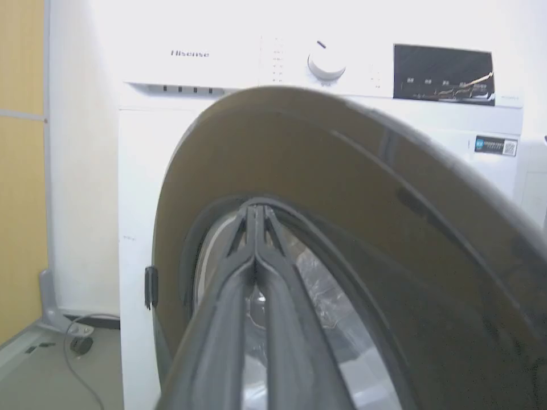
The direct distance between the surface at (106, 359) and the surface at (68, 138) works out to 74 centimeters.
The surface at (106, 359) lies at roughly 86 centimeters from the camera.
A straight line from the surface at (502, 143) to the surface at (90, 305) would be 126 centimeters long.
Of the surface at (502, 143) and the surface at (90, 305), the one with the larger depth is the surface at (90, 305).
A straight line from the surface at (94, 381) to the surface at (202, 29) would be 96 centimeters long.
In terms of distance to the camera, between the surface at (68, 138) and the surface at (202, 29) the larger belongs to the surface at (68, 138).
